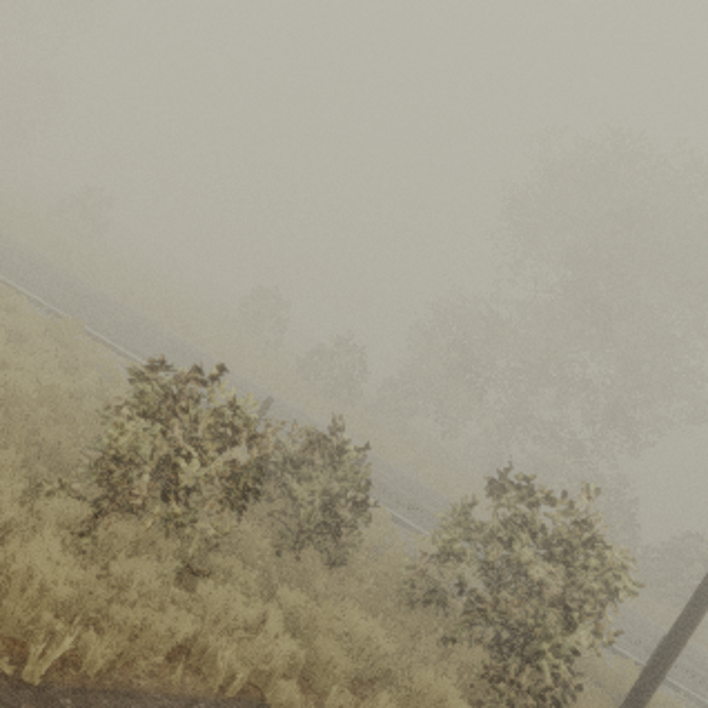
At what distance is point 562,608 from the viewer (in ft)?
33.1

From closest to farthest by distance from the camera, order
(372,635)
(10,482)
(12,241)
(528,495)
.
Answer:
(10,482) → (372,635) → (528,495) → (12,241)

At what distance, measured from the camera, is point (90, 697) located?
5.62 m

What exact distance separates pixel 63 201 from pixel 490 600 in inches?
1315

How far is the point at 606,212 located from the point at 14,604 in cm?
3251

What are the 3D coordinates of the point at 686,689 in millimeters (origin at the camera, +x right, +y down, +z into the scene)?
(7560, 7616, 17746)

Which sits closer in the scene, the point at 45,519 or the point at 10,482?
the point at 45,519

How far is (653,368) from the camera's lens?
33.3m

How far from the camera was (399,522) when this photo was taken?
662 inches

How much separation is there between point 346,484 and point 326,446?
925mm

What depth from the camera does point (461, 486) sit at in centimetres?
2711

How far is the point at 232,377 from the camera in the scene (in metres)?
21.1

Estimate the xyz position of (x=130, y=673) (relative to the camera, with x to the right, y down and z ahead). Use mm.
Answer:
(-1939, 2708, 6187)

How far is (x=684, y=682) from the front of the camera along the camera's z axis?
1819 cm

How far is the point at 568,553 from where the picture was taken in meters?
10.2

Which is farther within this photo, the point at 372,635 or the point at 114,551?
the point at 372,635

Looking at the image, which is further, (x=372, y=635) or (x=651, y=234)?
(x=651, y=234)

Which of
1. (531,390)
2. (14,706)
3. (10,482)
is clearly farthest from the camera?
(531,390)

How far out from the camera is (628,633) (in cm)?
1957

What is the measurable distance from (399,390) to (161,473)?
95.9 feet

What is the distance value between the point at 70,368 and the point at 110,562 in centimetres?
587
